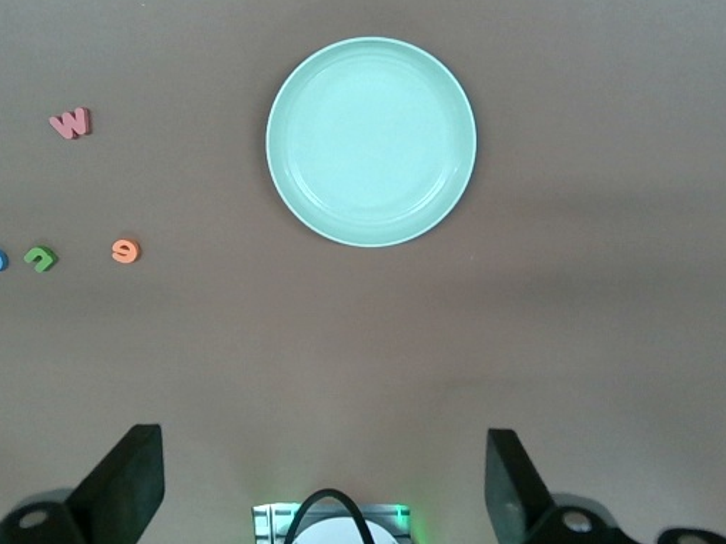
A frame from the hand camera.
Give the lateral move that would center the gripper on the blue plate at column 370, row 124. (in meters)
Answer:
right: 0.019
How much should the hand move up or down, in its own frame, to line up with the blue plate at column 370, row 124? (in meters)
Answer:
up: 0.128
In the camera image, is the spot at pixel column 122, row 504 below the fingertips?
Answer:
yes
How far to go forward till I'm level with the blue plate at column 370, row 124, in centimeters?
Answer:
38.8
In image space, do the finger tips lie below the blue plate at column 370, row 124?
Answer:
yes
